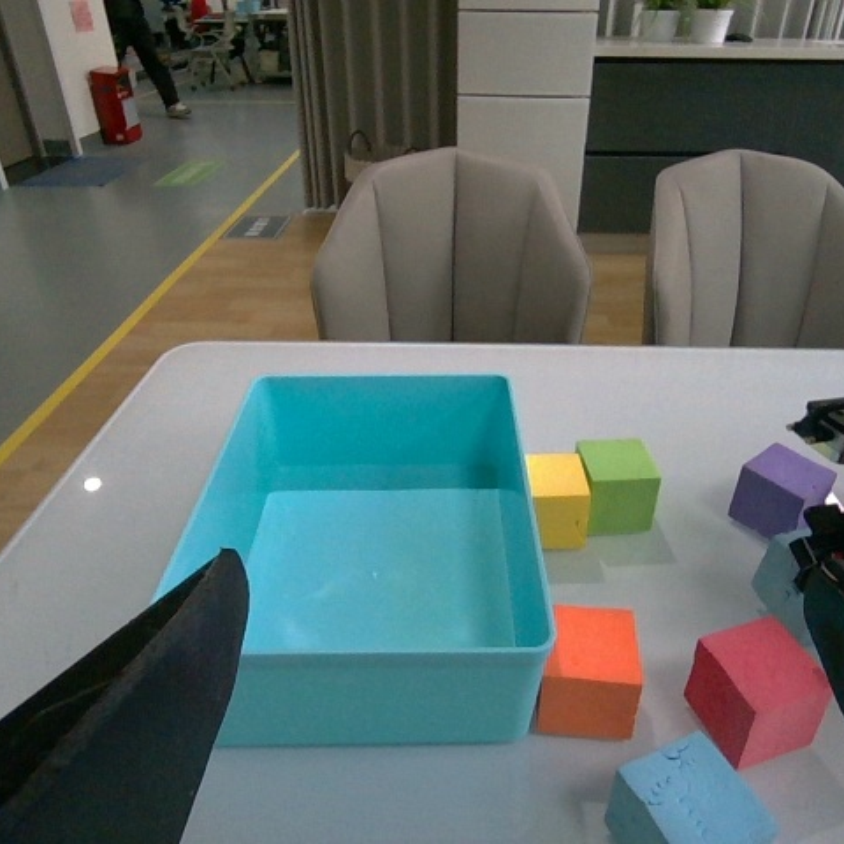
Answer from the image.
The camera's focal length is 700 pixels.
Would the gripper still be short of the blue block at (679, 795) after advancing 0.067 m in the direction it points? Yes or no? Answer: Yes
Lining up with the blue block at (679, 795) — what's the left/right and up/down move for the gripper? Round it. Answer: The move is 0.11 m right and 0.28 m down.
